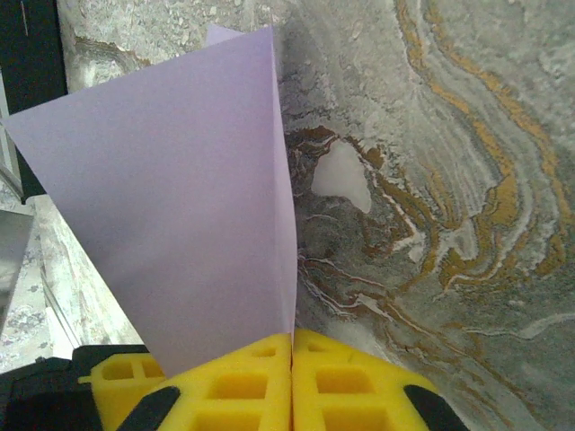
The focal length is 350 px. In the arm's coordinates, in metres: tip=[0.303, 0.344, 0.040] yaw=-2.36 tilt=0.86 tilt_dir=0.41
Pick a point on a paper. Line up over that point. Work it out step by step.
Paper: pixel (160, 162)
Where the gripper would land: (344, 322)
Offset right in the picture ≈ -0.029 m
Offset up in the picture ≈ 0.050 m
Picture right, in the arm's axes = (cos(yaw), sin(yaw)) = (cos(-2.36), sin(-2.36)) = (-0.710, -0.704)
Picture up, in the arm's axes = (-sin(yaw), cos(yaw)) = (0.704, -0.710)
Move = offset right × picture right + offset up × picture up = -0.029 × (-0.710, -0.704) + 0.050 × (0.704, -0.710) = (0.056, -0.015) m
Target = tip + move = (0.303, 0.344) + (0.056, -0.015) = (0.359, 0.329) m
Length of the move = √(0.056² + (-0.015)²) = 0.058 m
Already lined up (within 0.02 m)? 0.058 ≥ 0.02, so no
